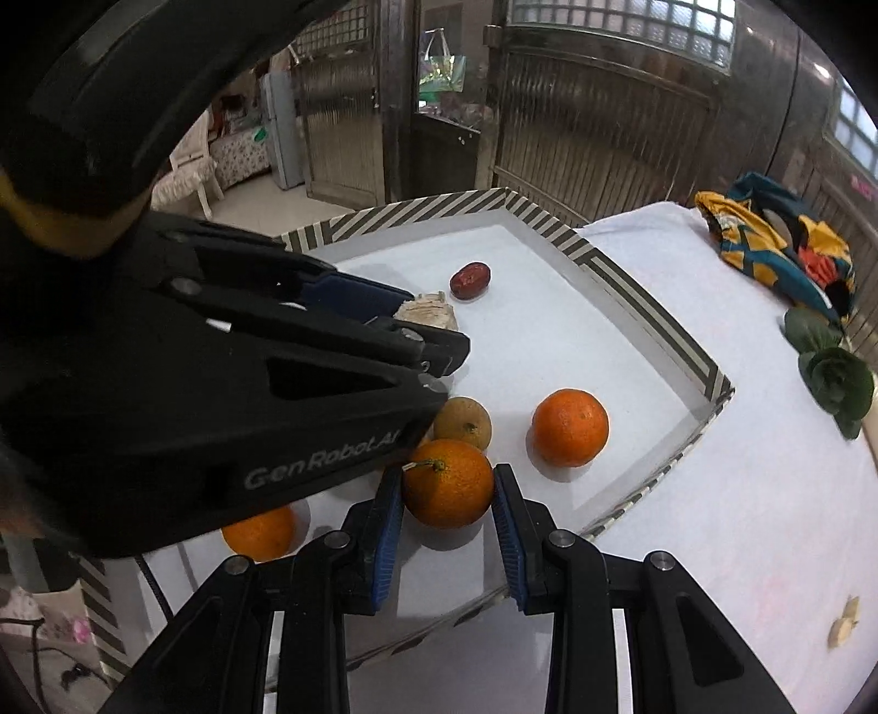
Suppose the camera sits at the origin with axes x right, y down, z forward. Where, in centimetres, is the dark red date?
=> (1.6, -6.4, 19.6)
